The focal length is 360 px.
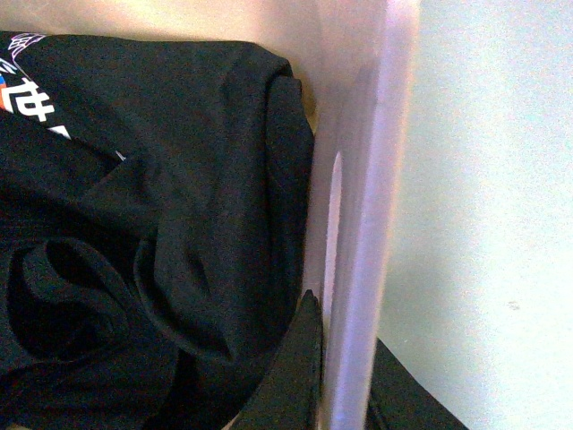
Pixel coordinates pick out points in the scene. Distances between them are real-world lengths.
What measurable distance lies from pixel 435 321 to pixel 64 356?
269mm

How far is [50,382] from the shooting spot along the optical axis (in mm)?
205

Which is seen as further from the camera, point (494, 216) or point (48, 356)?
point (494, 216)

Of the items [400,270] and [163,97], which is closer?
[163,97]

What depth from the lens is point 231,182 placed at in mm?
157

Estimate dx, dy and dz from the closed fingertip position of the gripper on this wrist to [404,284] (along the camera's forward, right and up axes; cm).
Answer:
(19.8, 9.1, -3.2)

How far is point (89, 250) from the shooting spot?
0.205 metres

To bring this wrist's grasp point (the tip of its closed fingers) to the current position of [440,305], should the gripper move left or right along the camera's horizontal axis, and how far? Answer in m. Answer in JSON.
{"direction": "right", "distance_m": 0.120}

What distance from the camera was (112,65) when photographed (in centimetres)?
18.7

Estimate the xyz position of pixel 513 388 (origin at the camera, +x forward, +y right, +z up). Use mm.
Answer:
(292, 187, -140)

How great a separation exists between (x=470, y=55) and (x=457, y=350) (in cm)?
25.3

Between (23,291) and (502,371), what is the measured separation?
349 millimetres

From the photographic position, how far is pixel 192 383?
20.9 centimetres

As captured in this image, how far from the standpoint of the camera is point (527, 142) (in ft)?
0.985

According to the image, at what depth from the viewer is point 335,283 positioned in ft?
0.258

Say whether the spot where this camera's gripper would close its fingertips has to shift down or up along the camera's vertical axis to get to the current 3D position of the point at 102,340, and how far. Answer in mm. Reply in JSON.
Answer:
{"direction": "down", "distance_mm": 51}

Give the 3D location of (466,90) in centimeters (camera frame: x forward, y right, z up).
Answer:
(30.4, 15.5, 11.0)

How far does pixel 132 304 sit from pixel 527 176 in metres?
0.319

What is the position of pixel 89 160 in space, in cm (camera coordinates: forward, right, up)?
(21.6, -12.1, 3.6)

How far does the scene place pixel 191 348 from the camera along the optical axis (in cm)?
16.7

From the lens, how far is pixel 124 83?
18.5 centimetres

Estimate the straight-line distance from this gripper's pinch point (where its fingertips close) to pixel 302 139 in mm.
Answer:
87

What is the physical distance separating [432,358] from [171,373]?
21.1cm

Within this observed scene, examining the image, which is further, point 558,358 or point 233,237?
point 558,358

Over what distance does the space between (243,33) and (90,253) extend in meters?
0.148
